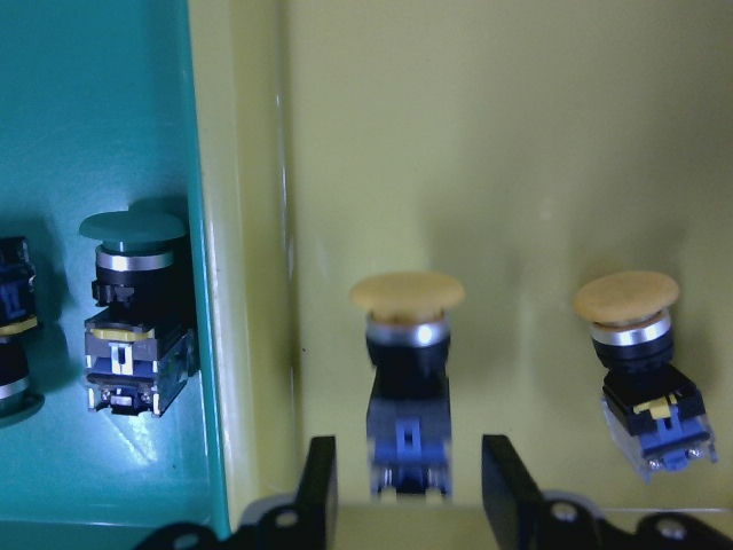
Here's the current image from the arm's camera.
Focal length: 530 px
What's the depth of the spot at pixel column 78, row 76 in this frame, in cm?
It's 21.5 centimeters away.

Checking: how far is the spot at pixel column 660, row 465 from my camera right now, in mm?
The depth is 213 millimeters.

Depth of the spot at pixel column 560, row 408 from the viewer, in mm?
About 244 millimeters.

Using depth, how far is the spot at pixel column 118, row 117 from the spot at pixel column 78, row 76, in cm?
approx 2.2 centimeters

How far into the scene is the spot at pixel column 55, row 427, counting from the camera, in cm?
Roughly 25.5 centimeters.

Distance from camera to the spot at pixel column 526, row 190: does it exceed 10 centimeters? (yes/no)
Yes.

